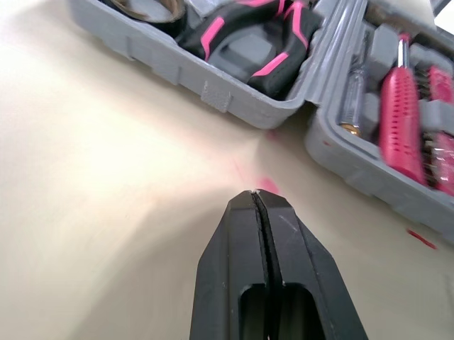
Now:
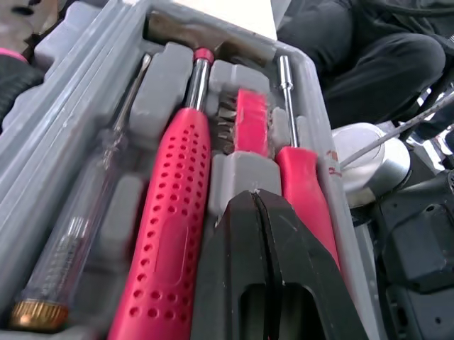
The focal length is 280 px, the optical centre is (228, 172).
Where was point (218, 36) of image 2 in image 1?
[414, 29]
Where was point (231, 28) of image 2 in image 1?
[423, 25]
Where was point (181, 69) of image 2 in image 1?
[393, 42]
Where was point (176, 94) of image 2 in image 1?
[393, 56]
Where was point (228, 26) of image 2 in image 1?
[420, 23]
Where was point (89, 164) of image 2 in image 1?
[353, 78]
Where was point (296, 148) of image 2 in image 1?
out of view
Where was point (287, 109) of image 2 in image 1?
out of view
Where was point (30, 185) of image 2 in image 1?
[337, 74]
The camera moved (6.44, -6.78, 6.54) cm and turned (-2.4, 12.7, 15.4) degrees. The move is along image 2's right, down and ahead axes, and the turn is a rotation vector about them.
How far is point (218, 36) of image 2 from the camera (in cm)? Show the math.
In image 1: (414, 29)
Lens distortion: small
Without the rotation = (414, 29) rotated by (2.4, -12.7, -15.4) degrees = (298, -5)
Parallax in x = 298 − 218 = 80 px
Pixels from centre = 298 − 228 = 70 px
Depth = (focal length × move right − pixels from centre × move ahead) / parallax = (280 × 6.44 − 70 × 6.54) / 80 = (1803.2 − 457.8) / 80 = 1345.4 / 80 = 16.8 cm
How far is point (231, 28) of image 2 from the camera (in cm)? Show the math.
In image 1: (423, 25)
Lens distortion: small
Without the rotation = (423, 25) rotated by (2.4, -12.7, -15.4) degrees = (304, -10)
Parallax in x = 304 − 231 = 73 px
Pixels from centre = 304 − 228 = 76 px
Depth = (focal length × move right − pixels from centre × move ahead) / parallax = (280 × 6.44 − 76 × 6.54) / 73 = (1803.2 − 497.04) / 73 = 1306.16 / 73 = 17.9 cm
